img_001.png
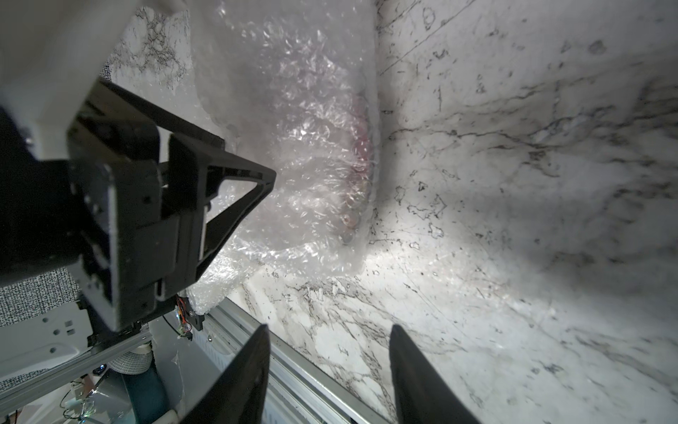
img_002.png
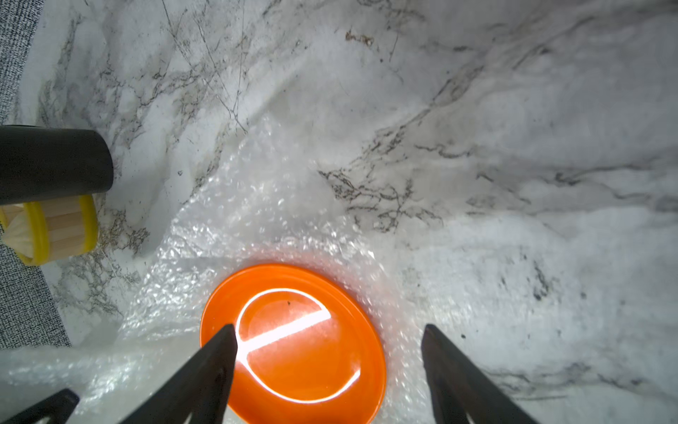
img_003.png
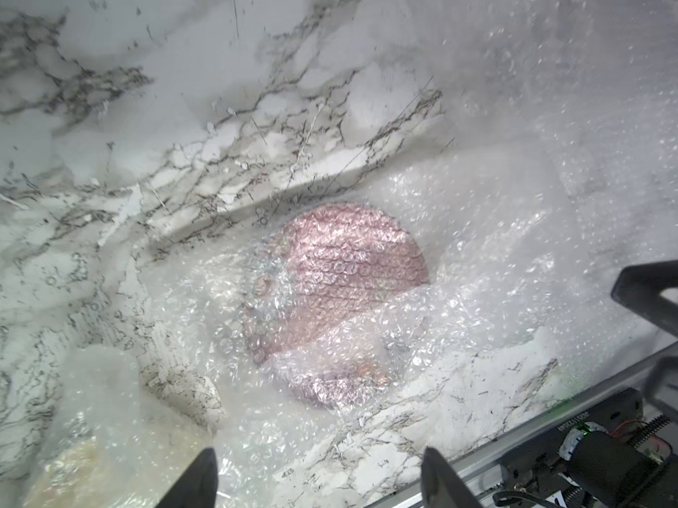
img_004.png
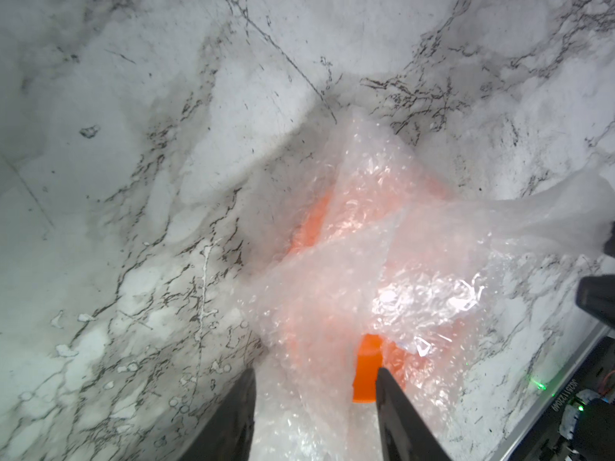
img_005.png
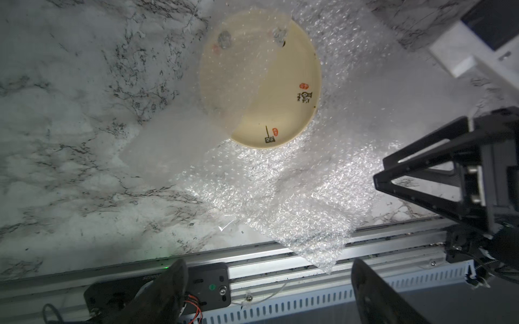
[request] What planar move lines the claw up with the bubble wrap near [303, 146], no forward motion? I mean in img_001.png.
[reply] 2.0 cm left and 4.9 cm up in the tool frame.
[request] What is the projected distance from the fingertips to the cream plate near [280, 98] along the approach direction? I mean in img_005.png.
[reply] Roughly 19.7 cm ahead of the tips.
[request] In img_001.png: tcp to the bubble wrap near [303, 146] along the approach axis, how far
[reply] About 10.0 cm along the axis.
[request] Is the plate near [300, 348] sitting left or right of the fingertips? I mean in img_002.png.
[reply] That's left.
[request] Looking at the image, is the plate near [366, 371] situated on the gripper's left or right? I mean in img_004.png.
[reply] Easy: right.
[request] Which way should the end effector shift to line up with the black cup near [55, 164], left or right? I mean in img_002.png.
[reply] Left for the black cup near [55, 164].
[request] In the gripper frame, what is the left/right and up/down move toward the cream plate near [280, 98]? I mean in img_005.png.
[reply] Roughly 2.2 cm right and 5.3 cm up.
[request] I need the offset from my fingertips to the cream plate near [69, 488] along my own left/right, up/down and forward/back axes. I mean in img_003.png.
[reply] Roughly 16.4 cm left, 13.1 cm down and 7.7 cm forward.
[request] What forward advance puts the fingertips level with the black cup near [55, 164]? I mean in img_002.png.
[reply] Roughly 19.2 cm ahead of the tips.
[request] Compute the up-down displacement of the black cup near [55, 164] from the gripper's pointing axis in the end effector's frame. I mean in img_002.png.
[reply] Looks like 0.7 cm up.
